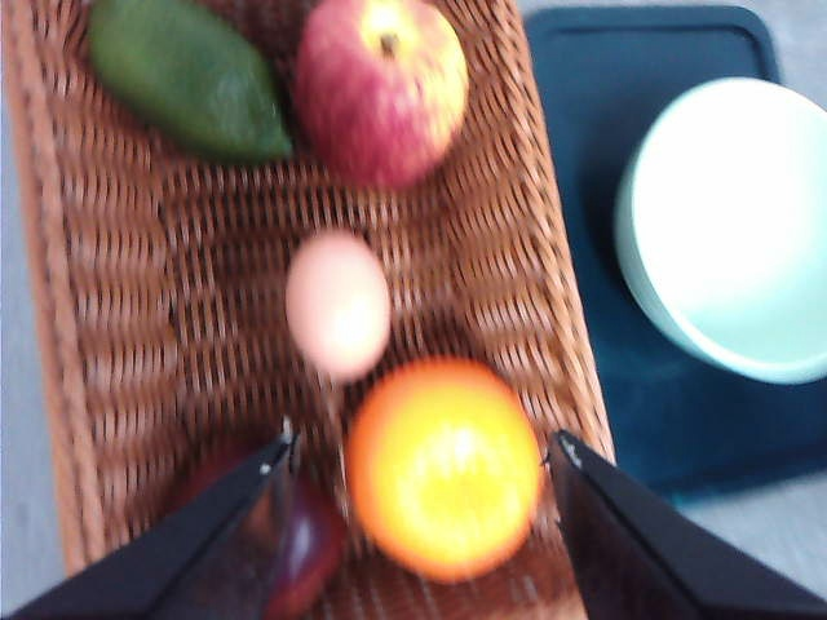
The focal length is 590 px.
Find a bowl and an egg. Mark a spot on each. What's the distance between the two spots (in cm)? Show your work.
Bowl: at (721, 212), depth: about 33.0 cm
Egg: at (337, 297), depth: about 23.3 cm
Gap across the image: about 20.5 cm
Depth gap = 33.0 - 23.3 = 9.7 cm
Total distance = sqrt(gap across the image^2 + depth gap^2) = sqrt(20.5^2 + 9.7^2) = 22.7 cm
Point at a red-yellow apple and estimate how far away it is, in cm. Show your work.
Pixel: (380, 93)
Edge pixels: (293, 93), (467, 93)
Size in pixels = 467 - 293 = 174 px
True size: about 6.8 cm
Distance from the camera = focal length * true size / size in pixels = 590 * 6.8 / 174 = 23.1 cm
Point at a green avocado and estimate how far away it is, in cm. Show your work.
Pixel: (168, 57)
Edge pixels: (158, 125), (229, 26)
Size in pixels = sqrt((229 - 158)^2 + (125 - 26)^2) = 122 px
True size: about 4.7 cm
Distance from the camera = focal length * true size / size in pixels = 590 * 4.7 / 122 = 22.7 cm
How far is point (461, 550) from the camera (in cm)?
21.4
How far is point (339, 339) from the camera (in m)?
0.235
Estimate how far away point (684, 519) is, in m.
0.090
